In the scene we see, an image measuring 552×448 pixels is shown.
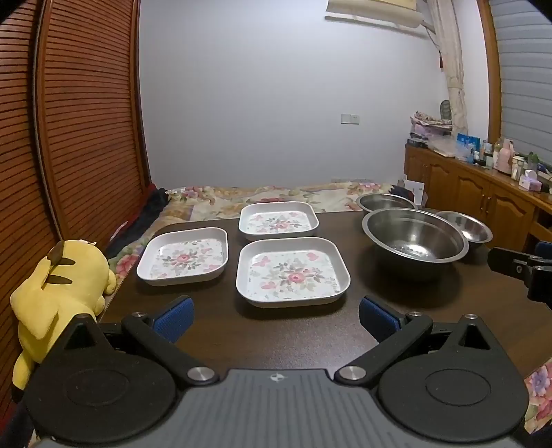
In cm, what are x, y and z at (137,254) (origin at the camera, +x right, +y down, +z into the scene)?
(-53.4, 5.5, 86.3)

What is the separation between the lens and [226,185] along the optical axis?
2.354 meters

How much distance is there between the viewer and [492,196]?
1145 millimetres

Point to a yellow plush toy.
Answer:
(58, 289)

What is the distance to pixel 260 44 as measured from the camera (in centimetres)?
176.1

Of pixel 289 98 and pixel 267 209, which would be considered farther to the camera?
pixel 289 98

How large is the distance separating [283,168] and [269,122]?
1.452 feet

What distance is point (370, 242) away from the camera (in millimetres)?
462

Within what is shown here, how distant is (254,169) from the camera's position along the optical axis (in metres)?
2.302

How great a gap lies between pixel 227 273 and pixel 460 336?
353 mm

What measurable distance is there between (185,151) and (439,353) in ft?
8.082

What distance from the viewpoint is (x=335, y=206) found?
1.342 metres

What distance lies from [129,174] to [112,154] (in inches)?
7.52

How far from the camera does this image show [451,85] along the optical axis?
158.5 centimetres

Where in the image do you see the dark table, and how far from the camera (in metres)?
(276,341), 0.270 metres

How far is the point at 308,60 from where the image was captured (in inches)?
72.66

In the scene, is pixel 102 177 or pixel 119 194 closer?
pixel 102 177

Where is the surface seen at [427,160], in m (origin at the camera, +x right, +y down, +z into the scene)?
(1.276, -0.681, 1.868)

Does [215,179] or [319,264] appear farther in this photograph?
[215,179]
